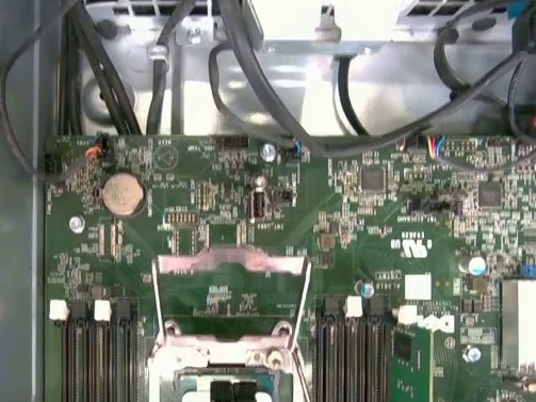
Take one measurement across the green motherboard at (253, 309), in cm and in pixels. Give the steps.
Actual size ≈ 21.9 cm
Endpoints: (47, 308), (502, 311)
Size in the image = √((502 − 47)² + (311 − 308)²) = 455 px
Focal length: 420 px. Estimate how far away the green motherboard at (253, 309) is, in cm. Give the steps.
Distance = focal length × actual size / size in the image = 420 × 21.9 / 455 = 20.2 cm
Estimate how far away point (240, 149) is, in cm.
20.8
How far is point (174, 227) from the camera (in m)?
0.21
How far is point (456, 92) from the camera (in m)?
0.20
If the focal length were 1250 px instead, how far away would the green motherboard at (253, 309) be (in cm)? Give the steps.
Distance = focal length × actual size / size in the image = 1250 × 21.9 / 455 = 60.2 cm
